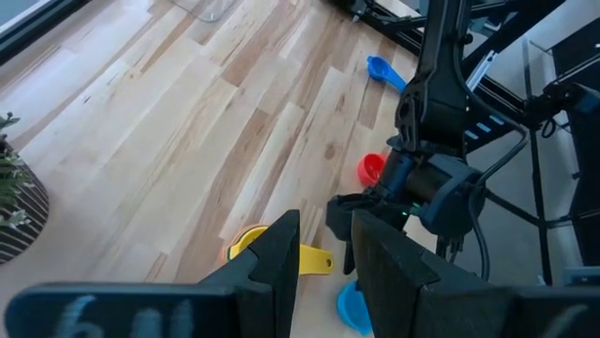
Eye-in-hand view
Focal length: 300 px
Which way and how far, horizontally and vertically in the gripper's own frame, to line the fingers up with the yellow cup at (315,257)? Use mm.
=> 7 right; 188 down
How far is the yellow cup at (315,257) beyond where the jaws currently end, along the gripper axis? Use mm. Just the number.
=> 241
